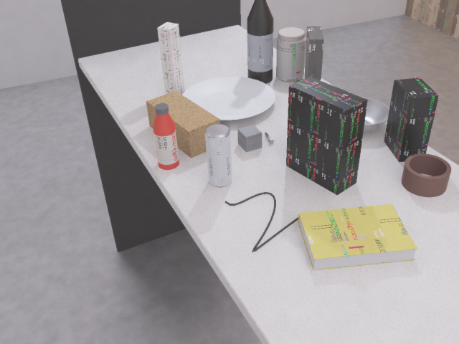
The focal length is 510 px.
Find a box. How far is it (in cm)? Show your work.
Position in the image: (325, 133)
Edges: (316, 182), (329, 85)
Size in pixels = √((329 - 316)² + (182 - 85)²) = 98 px
Actual size ≈ 21.3 cm
Depth = focal length · actual size / size in pixels = 510 · 21.3 / 98 = 110.8 cm
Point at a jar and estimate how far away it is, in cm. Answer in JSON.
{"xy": [290, 54], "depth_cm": 148.0}
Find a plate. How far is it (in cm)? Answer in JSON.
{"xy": [232, 97], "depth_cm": 146.4}
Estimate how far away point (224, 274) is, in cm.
91.5
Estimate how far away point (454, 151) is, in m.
2.822
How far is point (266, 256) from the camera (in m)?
0.948
